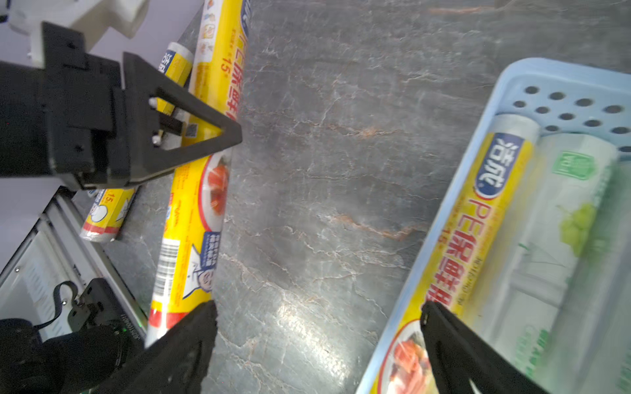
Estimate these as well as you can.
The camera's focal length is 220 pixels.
The separation between the fingertips and the stray yellow plastic wrap roll at <110, 207> measures 14.4 in.
